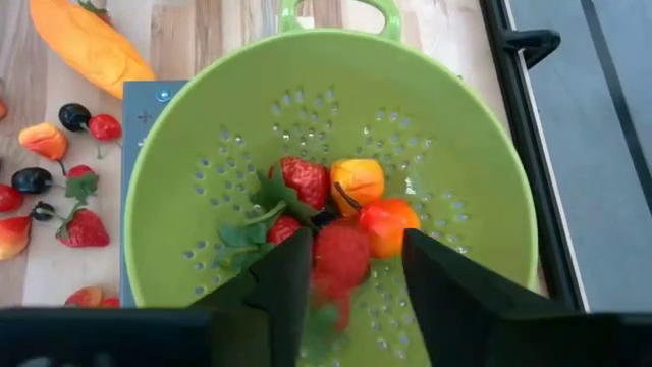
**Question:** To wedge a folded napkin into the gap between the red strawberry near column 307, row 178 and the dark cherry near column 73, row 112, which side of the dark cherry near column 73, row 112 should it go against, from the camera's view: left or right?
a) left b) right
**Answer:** b) right

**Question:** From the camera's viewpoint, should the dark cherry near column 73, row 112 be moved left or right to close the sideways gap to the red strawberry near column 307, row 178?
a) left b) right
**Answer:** b) right

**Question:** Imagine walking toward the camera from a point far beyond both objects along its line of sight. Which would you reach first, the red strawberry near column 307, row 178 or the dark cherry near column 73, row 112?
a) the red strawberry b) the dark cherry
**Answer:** b) the dark cherry

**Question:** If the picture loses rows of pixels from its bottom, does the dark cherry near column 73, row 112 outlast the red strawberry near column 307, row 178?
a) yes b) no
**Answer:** a) yes

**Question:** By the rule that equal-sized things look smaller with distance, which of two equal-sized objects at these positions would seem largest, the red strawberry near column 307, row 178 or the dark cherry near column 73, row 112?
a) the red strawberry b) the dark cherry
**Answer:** a) the red strawberry

